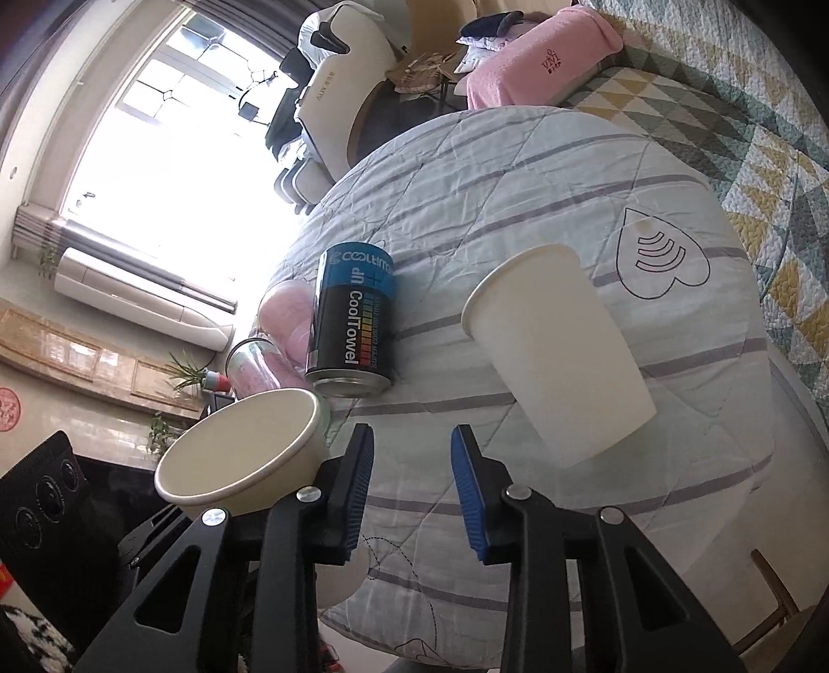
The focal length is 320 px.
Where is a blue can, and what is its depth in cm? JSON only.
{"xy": [349, 344], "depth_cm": 21.1}
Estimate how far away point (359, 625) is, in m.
0.189
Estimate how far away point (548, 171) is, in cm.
20.6
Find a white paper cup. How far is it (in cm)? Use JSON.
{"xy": [545, 330], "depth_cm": 12.4}
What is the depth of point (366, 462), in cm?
10.6
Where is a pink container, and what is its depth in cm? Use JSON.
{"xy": [257, 367], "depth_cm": 27.3}
